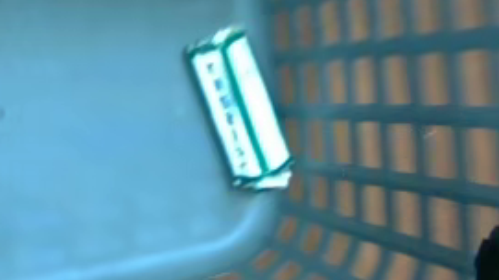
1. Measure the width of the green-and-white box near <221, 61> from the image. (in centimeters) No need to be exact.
4 cm
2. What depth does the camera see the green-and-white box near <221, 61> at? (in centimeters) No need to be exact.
37 cm
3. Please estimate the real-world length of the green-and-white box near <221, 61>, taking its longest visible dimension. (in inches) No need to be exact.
4 in
